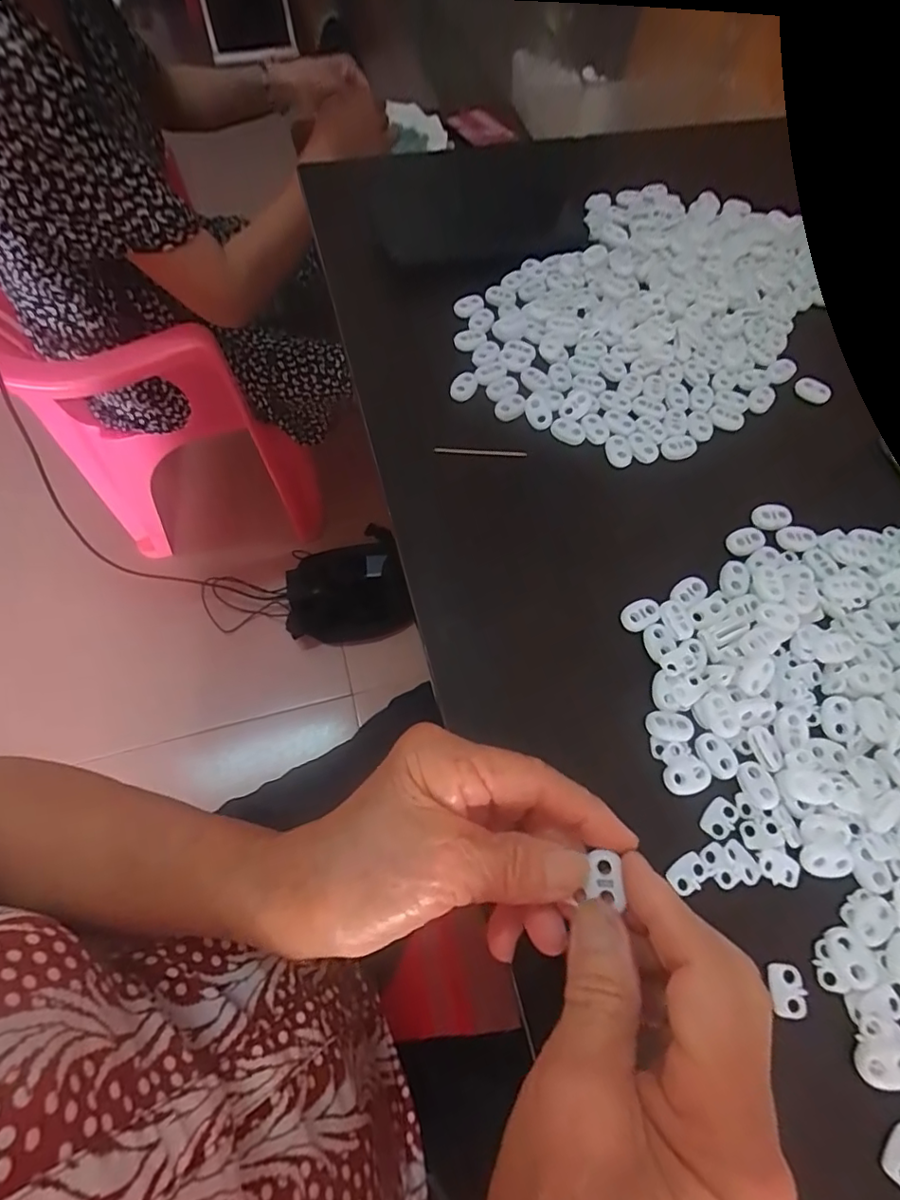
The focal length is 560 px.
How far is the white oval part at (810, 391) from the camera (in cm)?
37.7
